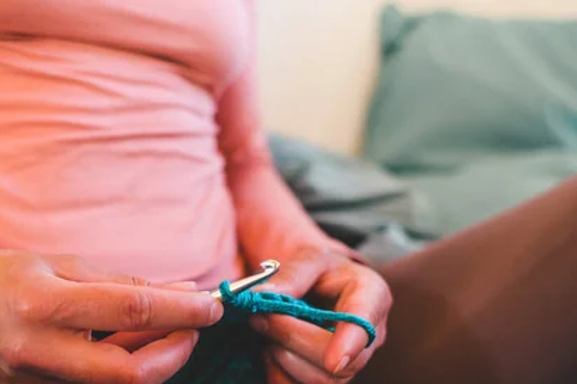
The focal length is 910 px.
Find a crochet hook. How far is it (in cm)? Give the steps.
Pixel: (234, 287)
Edges: (93, 339), (279, 267)
Size in pixels = sqrt((279 - 93)^2 + (339 - 267)^2) = 199 px
Physical size ≈ 9.4 cm
Depth = focal length * physical size / size in pixels = 910 * 9.4 / 199 = 43.0 cm
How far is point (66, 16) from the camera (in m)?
0.469
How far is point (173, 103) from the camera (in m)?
0.520
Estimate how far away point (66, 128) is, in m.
0.482
